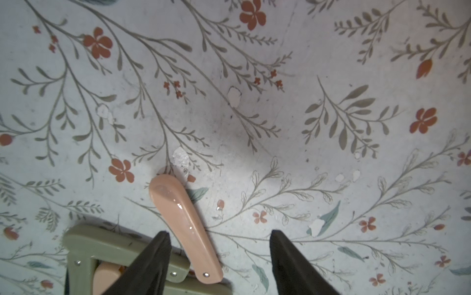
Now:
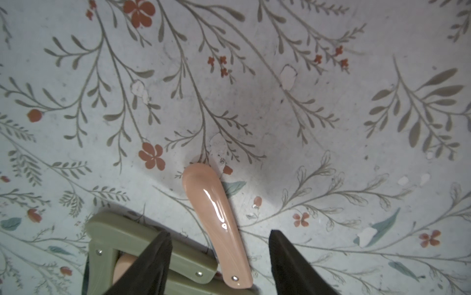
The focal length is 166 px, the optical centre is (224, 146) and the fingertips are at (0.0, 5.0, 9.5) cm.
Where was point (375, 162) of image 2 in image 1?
[315, 164]
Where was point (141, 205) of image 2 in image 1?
[115, 215]
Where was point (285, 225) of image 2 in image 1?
[247, 223]
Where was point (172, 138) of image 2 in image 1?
[138, 153]
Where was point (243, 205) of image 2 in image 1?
[208, 208]
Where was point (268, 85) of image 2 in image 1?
[218, 103]
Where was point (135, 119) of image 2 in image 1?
[103, 138]
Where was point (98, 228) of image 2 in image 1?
[75, 241]
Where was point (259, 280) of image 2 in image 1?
[230, 274]
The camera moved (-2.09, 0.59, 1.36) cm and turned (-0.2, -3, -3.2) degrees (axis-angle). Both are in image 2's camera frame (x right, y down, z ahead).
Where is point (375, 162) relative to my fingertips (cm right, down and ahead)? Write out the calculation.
Match in image 1: (315, 164)
Lens distortion: small
Without the rotation = (315, 164) rotated by (0.2, 3, 3.2) degrees = (325, 169)
Shift in x = 325 - 375 = -50 px
Pixels from centre = 325 - 224 = 101 px
Depth = (focal length * move right - pixels from centre * move ahead) / shift = (166 * (-2.09) - 101 * 1.36) / (-50) = (-346.94 - 137.36) / (-50) = -484.3 / (-50) = 9.7 cm
Right of the camera = (x - centre x) * depth / focal length = (375 - 224) * 9.7 / 166 = 8.8 cm
Down from the camera = (y - centre y) * depth / focal length = (162 - 146) * 9.7 / 166 = 0.9 cm
Offset = (right, down, depth) - fingertips = (8.8, 0.9, 9.7) - (0.0, 5.0, 9.5) = (8.8, -4.1, 0.2) cm
Between the fingers? no
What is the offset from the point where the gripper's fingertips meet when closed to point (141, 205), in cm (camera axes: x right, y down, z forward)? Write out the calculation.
Match in image 1: (115, 215)
Lens distortion: small
Without the rotation = (115, 215) rotated by (0.2, 3, 3.2) degrees = (124, 206)
Shift in x = 124 - 141 = -17 px
Pixels from centre = 124 - 224 = -100 px
Depth = (focal length * move right - pixels from centre * move ahead) / shift = (166 * (-2.09) - (-100) * 1.36) / (-17) = (-346.94 - (-136)) / (-17) = -210.94 / (-17) = 12.4 cm
Right of the camera: about -6.2 cm
Down from the camera: about 4.1 cm
Offset = (right, down, depth) - fingertips = (-6.2, 4.1, 12.4) - (0.0, 5.0, 9.5) = (-6.2, -0.9, 2.9) cm
Between the fingers? no
